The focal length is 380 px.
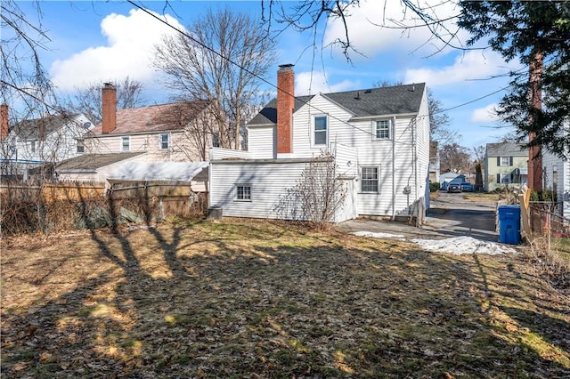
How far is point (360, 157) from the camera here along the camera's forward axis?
20.3m

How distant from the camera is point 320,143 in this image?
2084 cm

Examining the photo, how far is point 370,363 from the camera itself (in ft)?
13.5

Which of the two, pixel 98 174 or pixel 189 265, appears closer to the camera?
pixel 189 265

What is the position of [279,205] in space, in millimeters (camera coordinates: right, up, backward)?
(-279, -752, -18141)

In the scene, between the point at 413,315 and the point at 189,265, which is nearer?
the point at 413,315

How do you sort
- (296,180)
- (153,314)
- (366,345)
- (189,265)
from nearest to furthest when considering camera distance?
(366,345), (153,314), (189,265), (296,180)

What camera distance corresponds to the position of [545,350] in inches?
177

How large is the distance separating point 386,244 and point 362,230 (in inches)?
124

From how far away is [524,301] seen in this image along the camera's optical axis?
6477 millimetres

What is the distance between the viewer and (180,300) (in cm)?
624

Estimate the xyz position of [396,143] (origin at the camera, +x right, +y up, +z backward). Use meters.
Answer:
(5.79, 2.38, -19.47)

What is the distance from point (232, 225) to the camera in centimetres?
1622

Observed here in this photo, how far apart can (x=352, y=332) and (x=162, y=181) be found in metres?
15.0

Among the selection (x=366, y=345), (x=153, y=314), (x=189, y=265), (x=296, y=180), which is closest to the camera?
(x=366, y=345)

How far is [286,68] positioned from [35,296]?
1799cm

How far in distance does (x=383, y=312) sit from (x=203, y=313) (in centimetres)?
272

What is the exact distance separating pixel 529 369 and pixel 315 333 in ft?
7.82

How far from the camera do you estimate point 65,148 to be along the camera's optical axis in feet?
59.5

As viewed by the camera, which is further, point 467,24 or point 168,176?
point 168,176

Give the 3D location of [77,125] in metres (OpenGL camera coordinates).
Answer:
(-3.83, 1.17, -6.92)

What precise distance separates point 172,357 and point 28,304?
3328 mm

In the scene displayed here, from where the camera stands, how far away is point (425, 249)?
11531 mm
